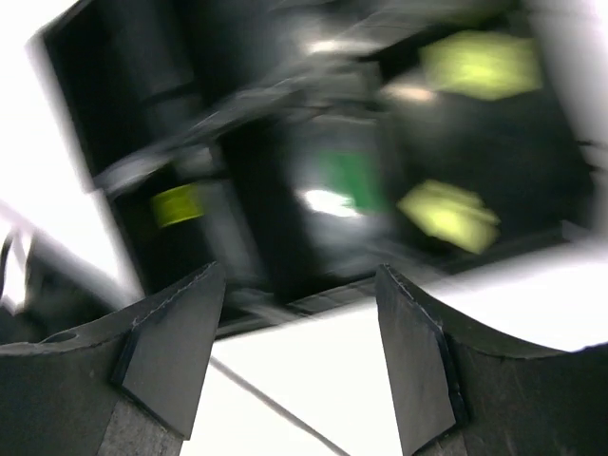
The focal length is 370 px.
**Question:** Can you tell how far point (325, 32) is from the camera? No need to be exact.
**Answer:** about 22 cm

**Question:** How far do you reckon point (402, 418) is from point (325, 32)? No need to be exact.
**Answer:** about 20 cm

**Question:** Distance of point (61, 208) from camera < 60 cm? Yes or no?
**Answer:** yes

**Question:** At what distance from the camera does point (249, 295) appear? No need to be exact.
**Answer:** about 31 cm

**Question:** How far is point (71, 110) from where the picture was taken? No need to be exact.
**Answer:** about 35 cm

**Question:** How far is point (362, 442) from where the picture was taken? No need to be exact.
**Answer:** about 37 cm

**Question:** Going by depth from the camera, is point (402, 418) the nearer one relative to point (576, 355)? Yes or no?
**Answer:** no

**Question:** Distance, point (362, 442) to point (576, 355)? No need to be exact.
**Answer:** about 39 cm

